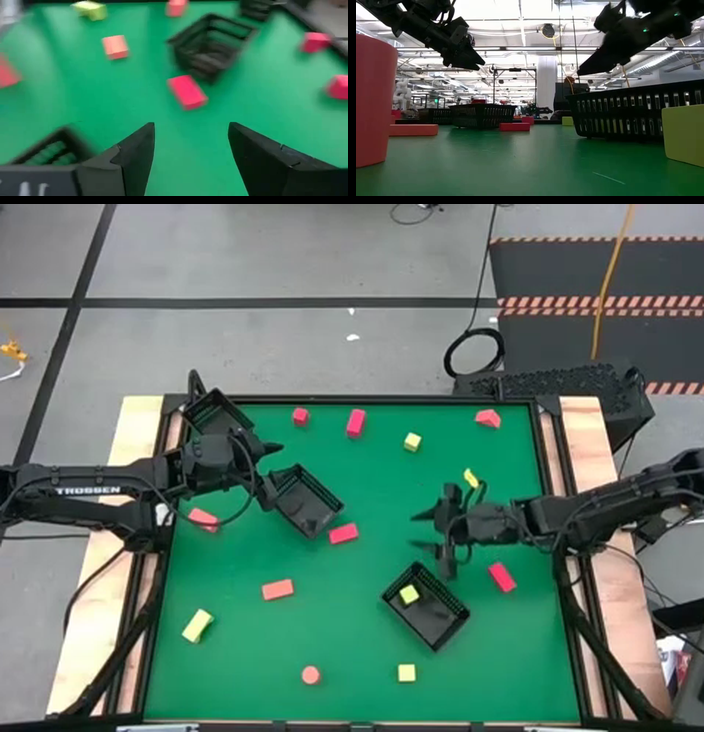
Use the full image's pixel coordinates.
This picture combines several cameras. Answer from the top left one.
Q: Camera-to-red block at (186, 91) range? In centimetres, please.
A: 27.3 centimetres.
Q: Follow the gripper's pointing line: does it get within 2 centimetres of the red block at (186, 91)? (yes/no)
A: No.
